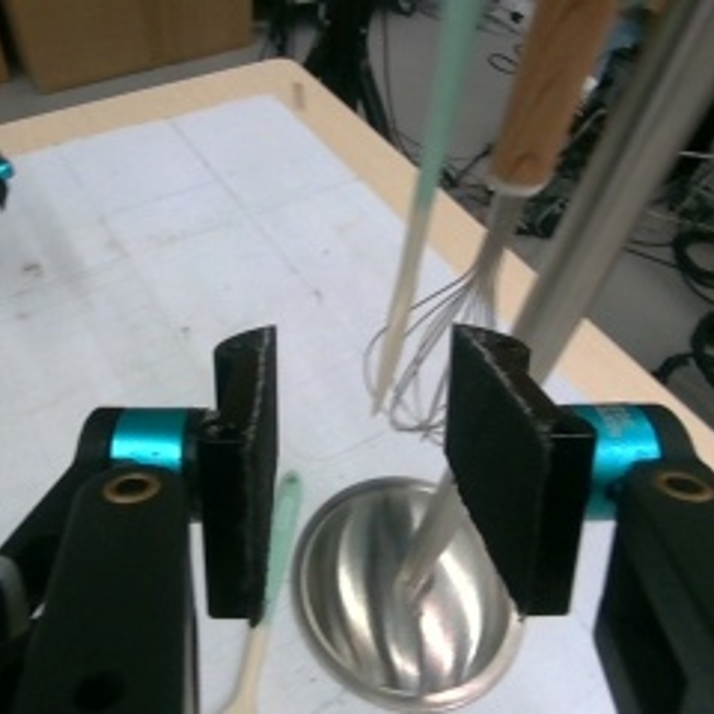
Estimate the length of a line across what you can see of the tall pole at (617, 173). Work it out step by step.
True span ≈ 1.7 cm
Edges: (593, 160), (653, 192)
Span in pixels = sqrt((653 - 593)^2 + (192 - 160)^2) = 68 px
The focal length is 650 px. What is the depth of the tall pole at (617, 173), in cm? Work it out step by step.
Distance from the camera = focal length * true span / span in pixels = 650 * 1.7 / 68 = 16.2 cm
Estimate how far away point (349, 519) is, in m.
0.433
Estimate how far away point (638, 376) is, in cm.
55.3
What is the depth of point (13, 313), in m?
0.537
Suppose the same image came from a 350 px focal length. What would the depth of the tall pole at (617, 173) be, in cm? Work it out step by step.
Distance from the camera = focal length * true span / span in pixels = 350 * 1.7 / 68 = 8.8 cm
